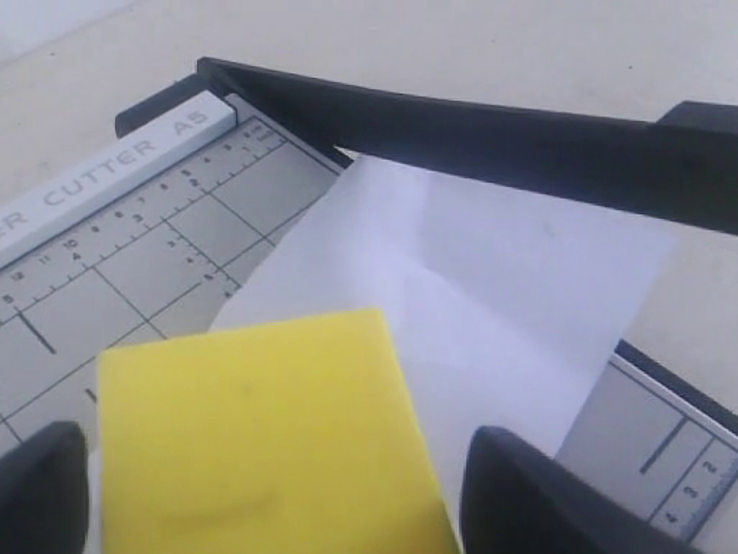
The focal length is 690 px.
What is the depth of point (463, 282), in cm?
21.8
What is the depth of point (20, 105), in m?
0.342
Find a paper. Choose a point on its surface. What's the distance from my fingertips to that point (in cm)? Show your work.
Where the fingertips would meet: pixel (276, 476), depth ≈ 12.1 cm
Paper: pixel (509, 291), depth ≈ 21.3 cm
Ahead = object depth - fingertip depth = 21.3 - 12.1 = 9.2 cm
Right of the fingertips ≈ 7.2 cm
Down from the fingertips ≈ -3.5 cm
Straight-line distance = √(ahead² + right² + down²) = √(9.2² + 7.2² + (-3.5)²) = 12.2 cm
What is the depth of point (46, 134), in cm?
33.0
